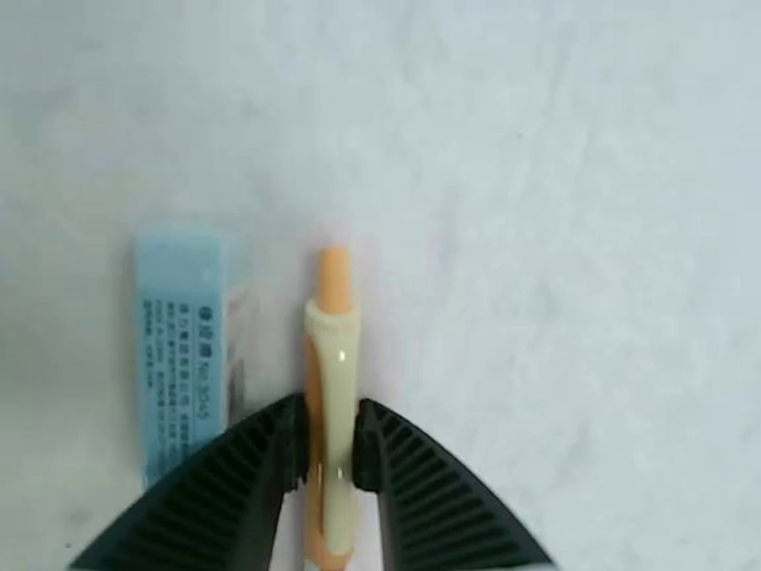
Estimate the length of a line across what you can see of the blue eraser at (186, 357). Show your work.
Physical size ≈ 2.3 cm
Edges: (138, 357), (245, 357)
Size in pixels = 245 - 138 = 107 px
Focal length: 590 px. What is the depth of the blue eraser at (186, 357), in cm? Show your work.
Depth = focal length * physical size / size in pixels = 590 * 2.3 / 107 = 12.7 cm
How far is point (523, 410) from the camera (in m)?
0.139
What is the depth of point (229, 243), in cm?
11.8
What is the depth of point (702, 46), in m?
0.116
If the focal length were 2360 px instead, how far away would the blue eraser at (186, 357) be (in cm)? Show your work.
Depth = focal length * physical size / size in pixels = 2360 * 2.3 / 107 = 50.7 cm
